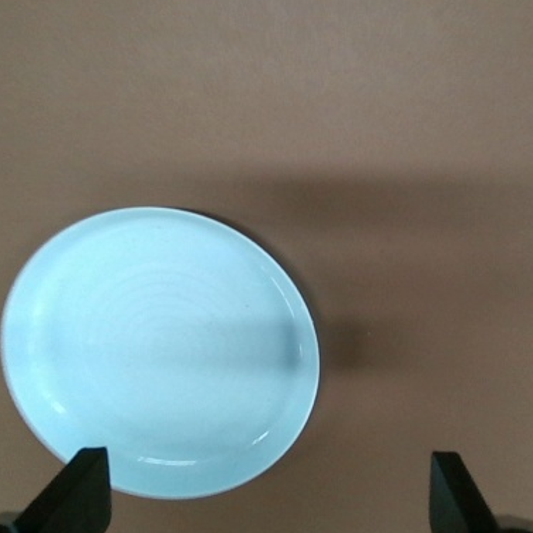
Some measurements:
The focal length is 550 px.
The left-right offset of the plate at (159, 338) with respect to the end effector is 8.0 cm left.
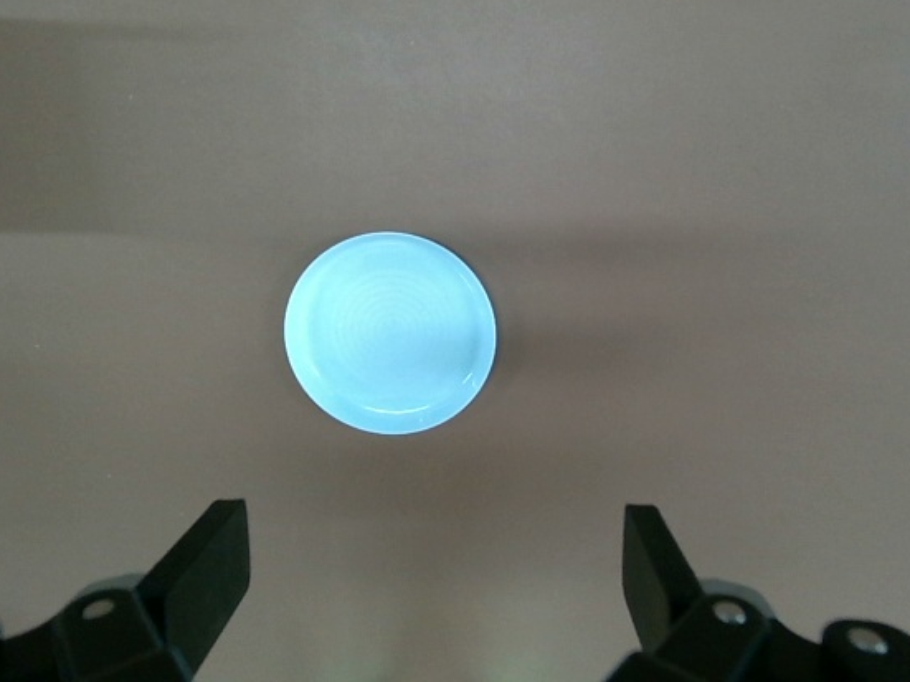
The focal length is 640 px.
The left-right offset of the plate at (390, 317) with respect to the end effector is 6.9 cm left.
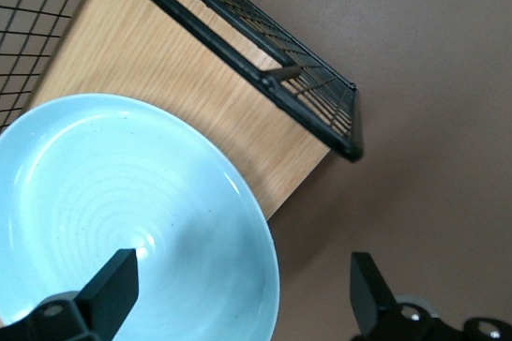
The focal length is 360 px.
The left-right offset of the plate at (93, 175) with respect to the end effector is 9.1 cm left.
